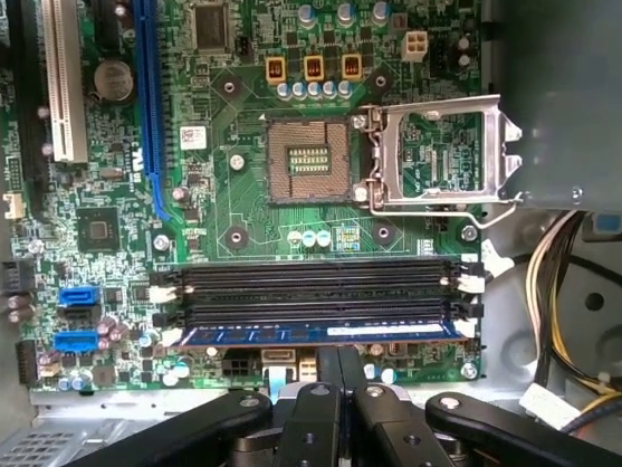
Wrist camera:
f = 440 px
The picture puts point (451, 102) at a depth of 20.3 cm.
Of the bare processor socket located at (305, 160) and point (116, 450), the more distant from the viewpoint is the bare processor socket located at (305, 160).
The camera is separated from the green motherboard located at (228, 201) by 22.4 cm.
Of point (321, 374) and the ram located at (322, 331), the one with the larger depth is the ram located at (322, 331).
